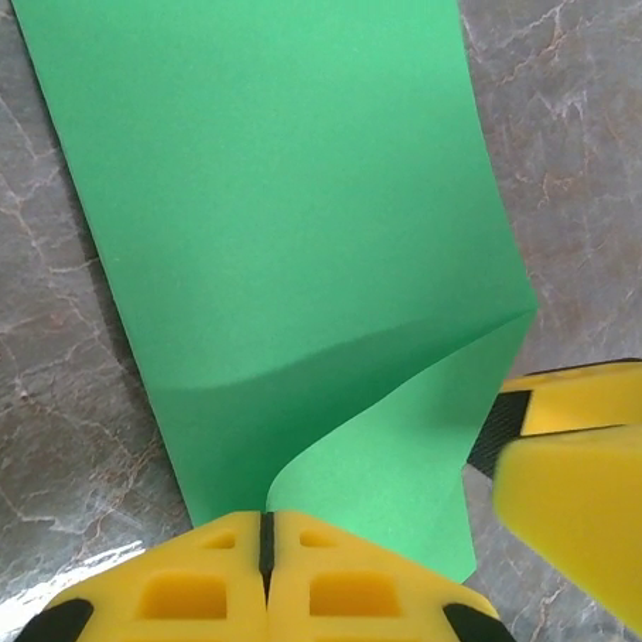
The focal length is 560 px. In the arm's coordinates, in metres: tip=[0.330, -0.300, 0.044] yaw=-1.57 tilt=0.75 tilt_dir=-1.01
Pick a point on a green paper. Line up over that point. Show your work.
Green paper: pixel (276, 153)
Going straight down, the gripper lands at: (177, 490)
Error right in the image ≈ 0.024 m
Error up in the image ≈ 0.072 m
Image right, in the arm's axes = (cos(yaw), sin(yaw)) = (cos(-1.57), sin(-1.57)) = (0.001, -1.000)
Image up, in the arm's axes = (-sin(yaw), cos(yaw)) = (1.000, 0.001)
Move = error right × image right + error up × image up = 0.024 × (0.001, -1.000) + 0.072 × (1.000, 0.001) = (0.072, -0.024) m
Goal = tip + move = (0.330, -0.300) + (0.072, -0.024) = (0.402, -0.324) m
Distance to move = √(0.072² + (-0.024)²) = 0.076 m
Lined up before the move (within 0.02 m)? 0.076 ≥ 0.02, so no
